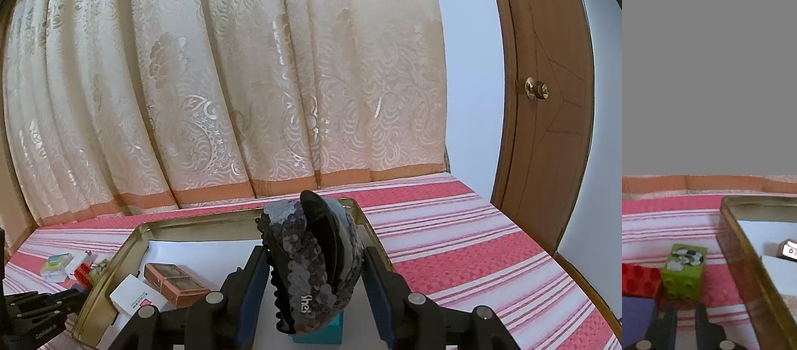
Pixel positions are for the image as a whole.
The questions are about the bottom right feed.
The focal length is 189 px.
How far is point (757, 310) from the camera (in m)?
0.133
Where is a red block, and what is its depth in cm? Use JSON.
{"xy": [626, 279], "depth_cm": 16.0}
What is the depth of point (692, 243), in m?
0.225
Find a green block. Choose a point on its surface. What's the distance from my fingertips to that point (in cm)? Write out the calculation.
Where the fingertips would meet: at (684, 310), depth ≈ 13.1 cm
Green block: at (684, 272), depth ≈ 14.6 cm
Ahead = object depth - fingertip depth = 14.6 - 13.1 = 1.5 cm
Right of the fingertips ≈ 0.0 cm
Down from the fingertips ≈ -2.7 cm
Straight-line distance = sqrt(ahead^2 + right^2 + down^2) = sqrt(1.5^2 + 0.0^2 + (-2.7)^2) = 3.1 cm
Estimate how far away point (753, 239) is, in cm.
21.3
